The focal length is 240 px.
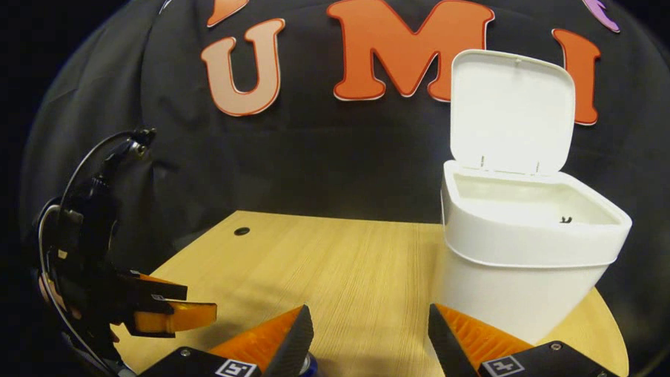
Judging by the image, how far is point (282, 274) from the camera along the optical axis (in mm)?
508

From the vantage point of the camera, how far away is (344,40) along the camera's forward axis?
41.3 centimetres

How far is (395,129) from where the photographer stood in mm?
508

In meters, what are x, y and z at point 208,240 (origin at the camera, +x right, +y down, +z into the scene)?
(-0.421, 0.178, 0.684)

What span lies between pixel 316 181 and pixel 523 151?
0.517 metres

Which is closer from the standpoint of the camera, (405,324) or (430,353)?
(430,353)

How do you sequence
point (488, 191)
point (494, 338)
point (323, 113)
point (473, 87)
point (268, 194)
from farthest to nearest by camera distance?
point (268, 194) > point (323, 113) > point (488, 191) > point (473, 87) > point (494, 338)

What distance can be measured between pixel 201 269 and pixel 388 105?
2.165ft

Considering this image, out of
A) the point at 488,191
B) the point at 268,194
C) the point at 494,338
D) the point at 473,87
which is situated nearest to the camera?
the point at 494,338

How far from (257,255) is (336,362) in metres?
0.388

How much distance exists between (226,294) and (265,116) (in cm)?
50.1

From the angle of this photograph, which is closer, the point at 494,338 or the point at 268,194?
the point at 494,338

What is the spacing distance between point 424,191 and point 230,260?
55.8cm

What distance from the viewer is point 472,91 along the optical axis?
24.8 centimetres

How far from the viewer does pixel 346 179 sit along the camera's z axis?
0.628m

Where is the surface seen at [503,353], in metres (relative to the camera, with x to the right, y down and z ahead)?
(0.072, 0.082, 0.059)

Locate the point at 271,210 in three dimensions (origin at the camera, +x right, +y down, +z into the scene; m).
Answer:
(-0.217, 0.081, 0.785)

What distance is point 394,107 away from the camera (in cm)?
47.8

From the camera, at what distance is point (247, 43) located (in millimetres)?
466

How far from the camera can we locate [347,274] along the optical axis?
1.588ft

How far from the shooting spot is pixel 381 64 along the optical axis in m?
0.428

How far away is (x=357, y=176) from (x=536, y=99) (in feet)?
1.530

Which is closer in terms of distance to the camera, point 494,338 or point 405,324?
point 494,338
